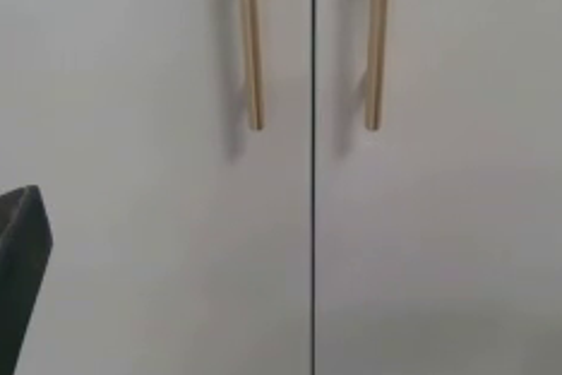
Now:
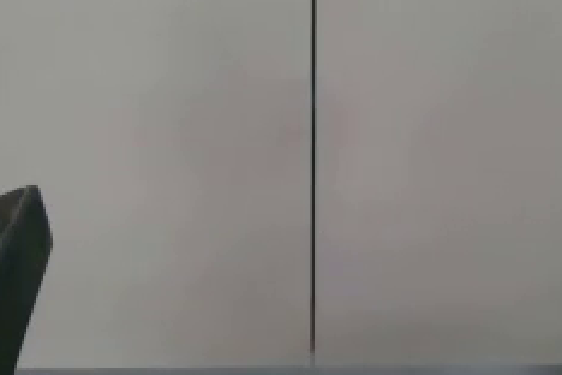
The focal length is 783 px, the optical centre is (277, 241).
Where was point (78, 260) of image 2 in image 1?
[106, 364]
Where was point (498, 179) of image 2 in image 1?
[473, 302]
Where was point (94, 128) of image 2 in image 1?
[124, 265]
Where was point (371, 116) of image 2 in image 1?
[362, 256]
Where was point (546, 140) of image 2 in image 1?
[514, 273]
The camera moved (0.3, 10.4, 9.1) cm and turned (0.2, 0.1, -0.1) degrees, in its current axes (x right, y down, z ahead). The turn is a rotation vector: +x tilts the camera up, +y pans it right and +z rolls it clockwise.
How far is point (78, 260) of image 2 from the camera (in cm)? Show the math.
Match in image 1: (106, 364)
Lens distortion: small
With the camera's turn undone = (106, 364) rotated by (-0.2, -0.1, 0.1) degrees = (104, 367)
Parallax in y = 367 - 260 = 107 px
Pixels from centre = 367 - 241 = 126 px
Depth = (focal length · move down - pixels from centre · move ahead) / parallax = (783 · 10.4 - 126 · 9.1) / 107 = (8143.2 - 1146.6) / 107 = 6996.6 / 107 = 65.4 cm
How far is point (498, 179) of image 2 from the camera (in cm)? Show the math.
Match in image 1: (473, 302)
Lens distortion: small
With the camera's turn undone = (473, 302) rotated by (-0.2, -0.1, 0.1) degrees = (471, 305)
Parallax in y = 305 - 179 = 126 px
Pixels from centre = 305 - 241 = 64 px
Depth = (focal length · move down - pixels from centre · move ahead) / parallax = (783 · 10.4 - 64 · 9.1) / 126 = (8143.2 - 582.4) / 126 = 7560.8 / 126 = 60.0 cm
